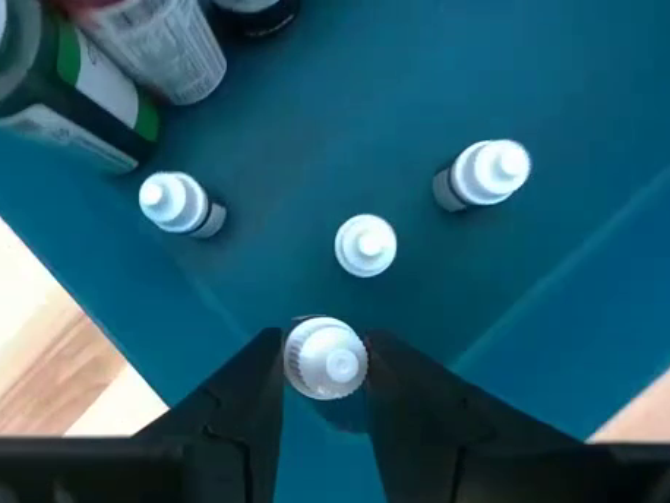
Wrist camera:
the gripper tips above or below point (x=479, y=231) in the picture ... below
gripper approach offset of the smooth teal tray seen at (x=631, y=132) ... 7.1 cm
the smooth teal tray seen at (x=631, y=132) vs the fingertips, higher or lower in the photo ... higher
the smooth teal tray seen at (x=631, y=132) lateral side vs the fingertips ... right
